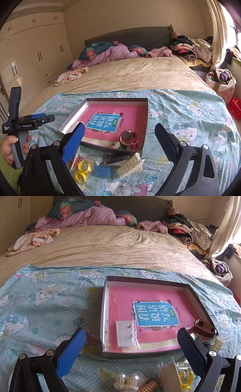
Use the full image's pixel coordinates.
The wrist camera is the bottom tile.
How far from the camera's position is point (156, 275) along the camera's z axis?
438 millimetres

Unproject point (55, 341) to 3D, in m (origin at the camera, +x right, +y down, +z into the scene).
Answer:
(-0.145, 0.101, 0.204)

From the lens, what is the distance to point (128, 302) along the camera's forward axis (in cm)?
31.3

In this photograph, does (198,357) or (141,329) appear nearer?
(198,357)

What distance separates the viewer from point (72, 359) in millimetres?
76

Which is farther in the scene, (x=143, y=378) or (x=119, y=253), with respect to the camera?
(x=119, y=253)

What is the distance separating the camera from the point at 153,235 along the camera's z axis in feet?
3.48

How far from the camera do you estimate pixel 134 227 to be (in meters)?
1.24

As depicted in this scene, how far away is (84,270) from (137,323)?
0.929 feet

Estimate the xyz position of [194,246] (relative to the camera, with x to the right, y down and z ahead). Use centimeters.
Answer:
(108.9, -73.8, 134.2)

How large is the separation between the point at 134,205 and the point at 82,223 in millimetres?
969

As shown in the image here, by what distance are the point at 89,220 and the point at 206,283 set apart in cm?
133.6

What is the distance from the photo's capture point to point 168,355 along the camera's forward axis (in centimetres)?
20.3

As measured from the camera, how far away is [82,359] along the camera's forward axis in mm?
183

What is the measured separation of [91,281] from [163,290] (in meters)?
0.25

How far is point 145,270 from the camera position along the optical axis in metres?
0.46
